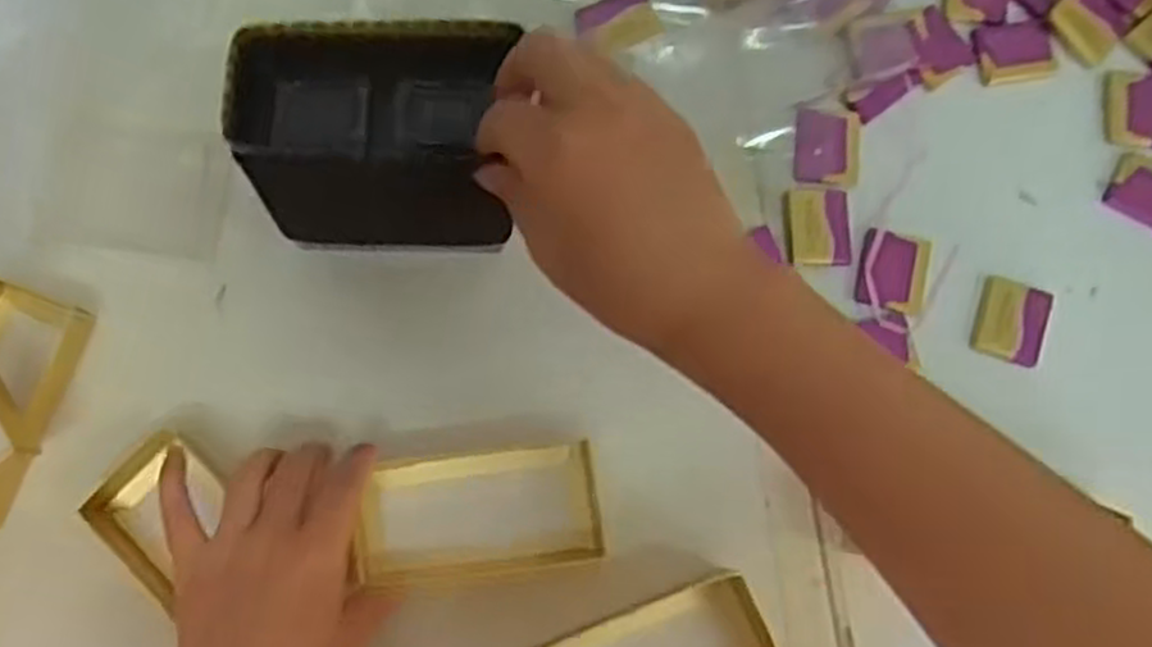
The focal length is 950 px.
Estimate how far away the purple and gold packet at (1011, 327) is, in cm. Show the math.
Edges: (1022, 283), (1001, 360)
Actual span ≈ 4.0 cm
Span in the image = sqrt((1022 - 1001)^2 + (360 - 283)^2) = 80 px
Depth = focal length * actual span / span in the image = 950 * 4.0 / 80 = 47.5 cm
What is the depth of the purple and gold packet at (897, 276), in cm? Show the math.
Edges: (900, 234), (884, 309)
Actual span ≈ 3.9 cm
Span in the image = sqrt((900 - 884)^2 + (309 - 234)^2) = 77 px
Depth = focal length * actual span / span in the image = 950 * 3.9 / 77 = 48.1 cm
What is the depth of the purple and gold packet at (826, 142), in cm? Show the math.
Edges: (826, 108), (827, 185)
Actual span ≈ 4.0 cm
Span in the image = sqrt((827 - 826)^2 + (185 - 108)^2) = 77 px
Depth = focal length * actual span / span in the image = 950 * 4.0 / 77 = 49.4 cm
